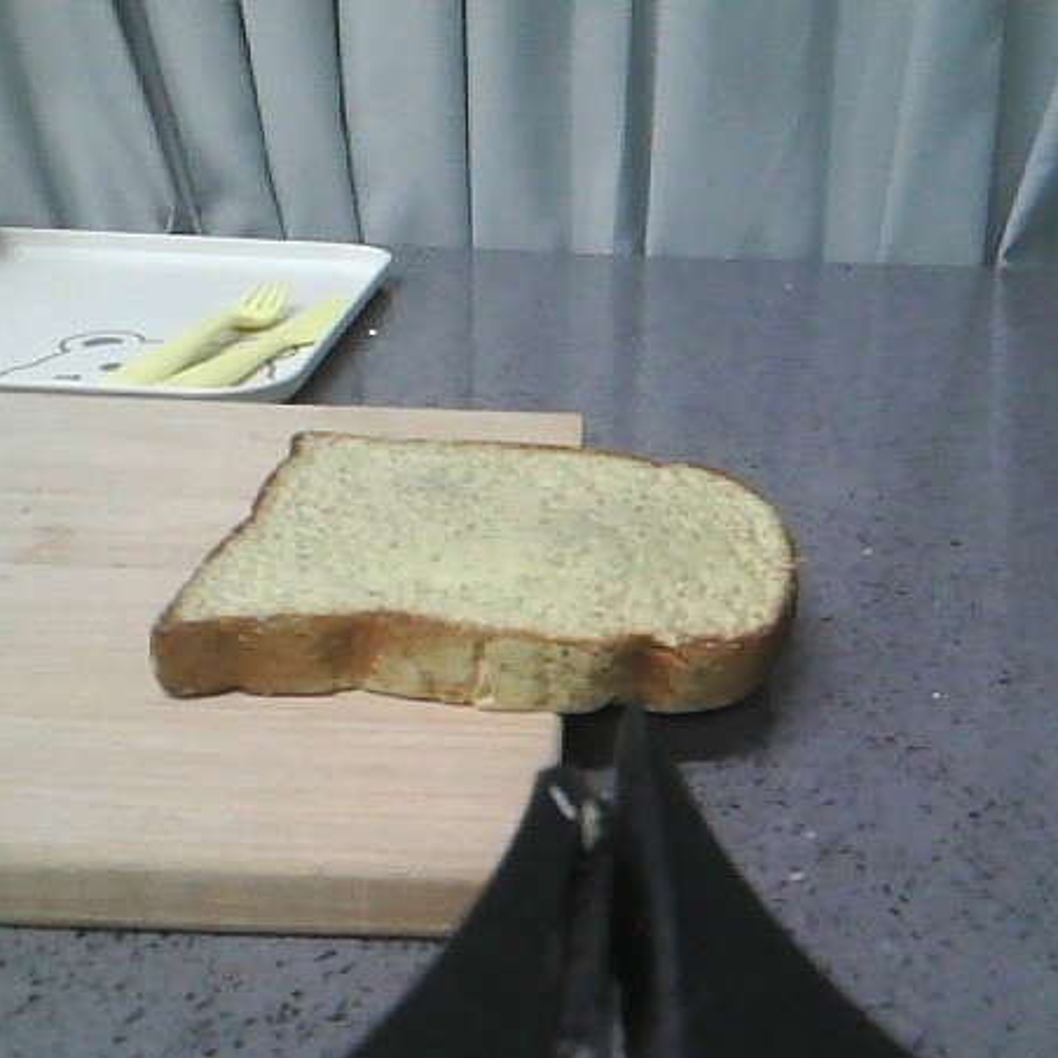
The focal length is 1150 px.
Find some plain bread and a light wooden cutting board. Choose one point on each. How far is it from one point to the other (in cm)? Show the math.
Plain bread: pixel (504, 574), depth ≈ 27.5 cm
Light wooden cutting board: pixel (36, 679), depth ≈ 25.8 cm
Difference in the image plane ≈ 10.5 cm
Depth difference = 27.5 - 25.8 = 1.7 cm
Straight-line distance = sqrt(difference in the image plane^2 + depth difference^2) = sqrt(10.5^2 + 1.7^2) = 10.6 cm
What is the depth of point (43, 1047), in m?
0.191
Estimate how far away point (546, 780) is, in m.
0.109
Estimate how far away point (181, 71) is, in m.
0.703
